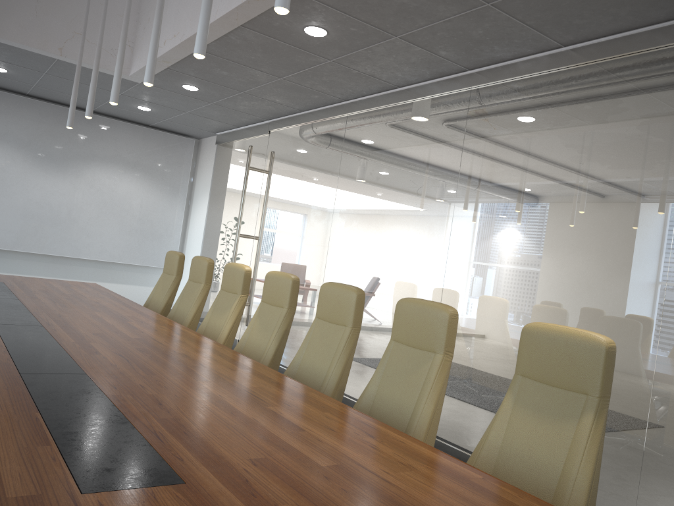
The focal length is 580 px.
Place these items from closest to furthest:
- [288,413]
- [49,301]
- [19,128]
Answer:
[288,413], [49,301], [19,128]

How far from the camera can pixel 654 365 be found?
3.84m

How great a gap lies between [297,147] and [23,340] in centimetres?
545

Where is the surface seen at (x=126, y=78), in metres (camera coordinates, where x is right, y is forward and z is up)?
(-2.70, 7.49, 2.24)

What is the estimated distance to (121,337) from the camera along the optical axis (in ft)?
11.7

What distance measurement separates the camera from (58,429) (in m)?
1.82

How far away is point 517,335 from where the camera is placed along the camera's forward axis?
4.73 metres

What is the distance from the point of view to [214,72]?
6.72m

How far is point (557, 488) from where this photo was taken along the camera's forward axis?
2.32 metres

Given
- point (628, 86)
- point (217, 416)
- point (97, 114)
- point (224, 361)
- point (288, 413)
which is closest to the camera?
point (217, 416)

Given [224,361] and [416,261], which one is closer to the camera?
[224,361]

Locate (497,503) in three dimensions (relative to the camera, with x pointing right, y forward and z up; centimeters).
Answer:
(48, 174, -75)

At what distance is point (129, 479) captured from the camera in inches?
60.2

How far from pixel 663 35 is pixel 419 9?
1.71 metres

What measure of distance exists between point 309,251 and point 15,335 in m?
4.54

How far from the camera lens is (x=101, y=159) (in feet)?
33.1

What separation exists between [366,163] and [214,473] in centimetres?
535

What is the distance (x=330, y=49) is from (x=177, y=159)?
6102 mm

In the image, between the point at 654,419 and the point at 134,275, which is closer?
the point at 654,419

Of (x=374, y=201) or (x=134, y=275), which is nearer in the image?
(x=374, y=201)

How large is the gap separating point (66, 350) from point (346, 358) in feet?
5.15

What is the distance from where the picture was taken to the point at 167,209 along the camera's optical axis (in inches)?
425

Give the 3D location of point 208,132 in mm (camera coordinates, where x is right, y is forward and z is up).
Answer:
(-2275, 10375, 2147)
